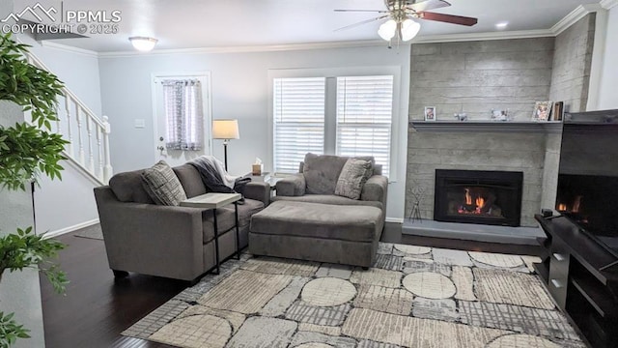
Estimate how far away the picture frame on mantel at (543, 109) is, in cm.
443.4
